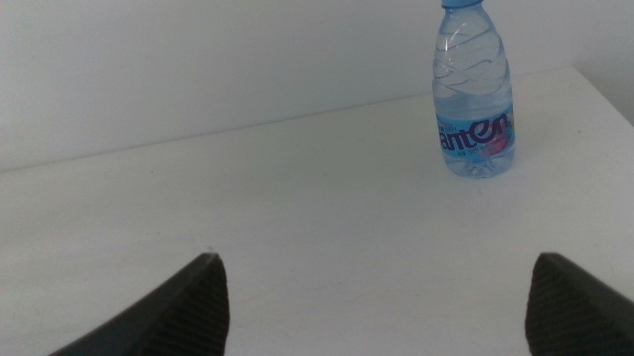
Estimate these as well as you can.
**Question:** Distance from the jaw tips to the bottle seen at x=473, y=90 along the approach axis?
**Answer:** about 11.4 in

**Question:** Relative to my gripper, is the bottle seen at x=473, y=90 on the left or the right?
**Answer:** right

